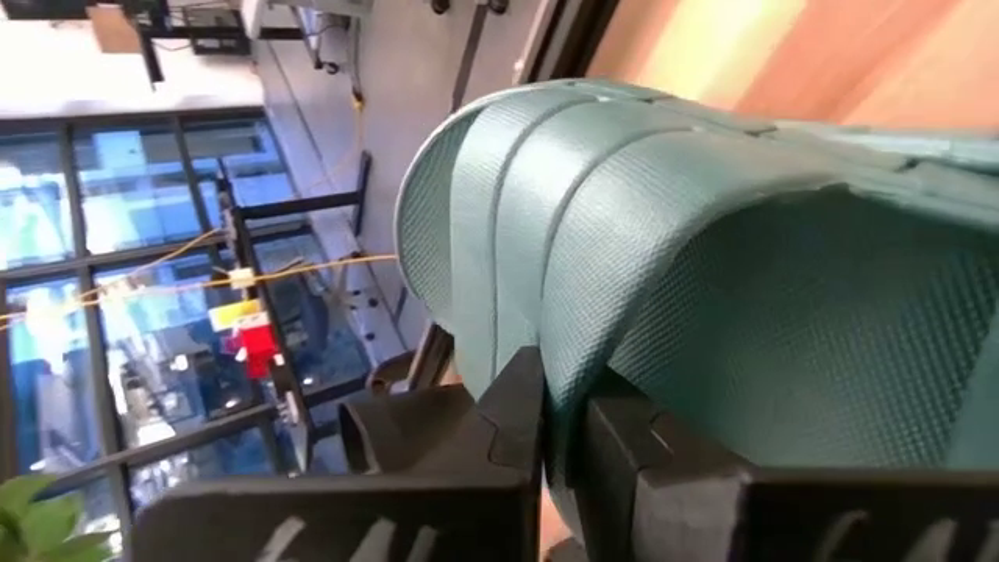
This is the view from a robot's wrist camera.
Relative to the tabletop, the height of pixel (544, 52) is 1.8 cm.
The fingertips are 10.4 cm off the tabletop.
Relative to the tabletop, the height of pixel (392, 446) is 7.3 cm.
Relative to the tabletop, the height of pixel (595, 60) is 0.0 cm.
